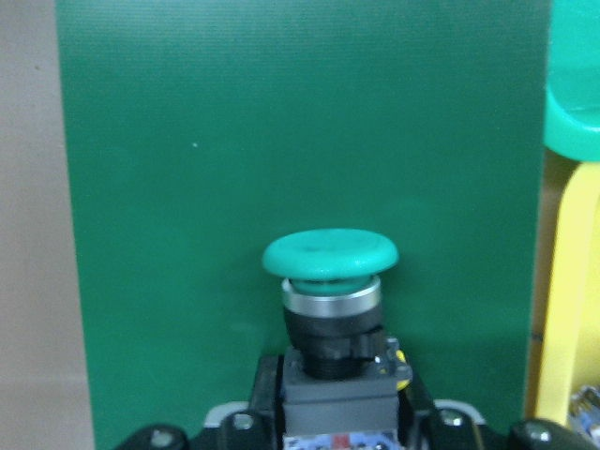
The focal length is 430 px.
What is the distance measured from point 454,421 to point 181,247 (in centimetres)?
9.5

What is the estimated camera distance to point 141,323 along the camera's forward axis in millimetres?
145

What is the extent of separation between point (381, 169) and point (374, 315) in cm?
4.7

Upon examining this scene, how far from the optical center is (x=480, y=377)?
0.151 metres

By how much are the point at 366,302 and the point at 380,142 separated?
51mm

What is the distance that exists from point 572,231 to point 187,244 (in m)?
0.162

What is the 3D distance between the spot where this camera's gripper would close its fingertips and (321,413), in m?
0.037

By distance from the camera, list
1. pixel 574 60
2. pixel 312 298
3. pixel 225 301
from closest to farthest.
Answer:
pixel 312 298 < pixel 225 301 < pixel 574 60

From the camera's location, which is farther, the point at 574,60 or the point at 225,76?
the point at 574,60

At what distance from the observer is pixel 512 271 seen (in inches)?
5.73

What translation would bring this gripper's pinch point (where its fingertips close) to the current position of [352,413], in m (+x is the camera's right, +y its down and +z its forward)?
(0.003, -0.005, -0.035)

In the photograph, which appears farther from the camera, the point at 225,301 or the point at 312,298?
the point at 225,301

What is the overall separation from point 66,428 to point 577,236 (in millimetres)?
270

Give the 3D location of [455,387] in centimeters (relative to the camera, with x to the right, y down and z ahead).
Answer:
(5.2, 5.8, 15.2)

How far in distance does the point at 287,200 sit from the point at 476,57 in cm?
7.4

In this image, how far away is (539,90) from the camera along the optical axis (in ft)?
0.448

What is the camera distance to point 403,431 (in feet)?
0.430

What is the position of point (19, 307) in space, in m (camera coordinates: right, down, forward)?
(-0.145, 0.044, 0.219)

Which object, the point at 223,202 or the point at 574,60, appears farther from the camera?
the point at 574,60

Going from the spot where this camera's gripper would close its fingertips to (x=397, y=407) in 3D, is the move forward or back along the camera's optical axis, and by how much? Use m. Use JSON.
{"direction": "back", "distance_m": 0.027}

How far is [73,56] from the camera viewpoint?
0.431 feet

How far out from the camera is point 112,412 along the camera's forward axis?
0.491ft

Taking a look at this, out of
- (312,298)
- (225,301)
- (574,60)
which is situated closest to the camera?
(312,298)

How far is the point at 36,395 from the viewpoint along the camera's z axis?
0.742 ft

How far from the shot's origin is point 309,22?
0.132 meters

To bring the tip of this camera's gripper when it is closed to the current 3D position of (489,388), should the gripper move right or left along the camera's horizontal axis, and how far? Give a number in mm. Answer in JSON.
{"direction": "right", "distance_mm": 54}

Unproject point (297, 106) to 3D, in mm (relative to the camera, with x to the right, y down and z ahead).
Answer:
(-3, -36, 136)
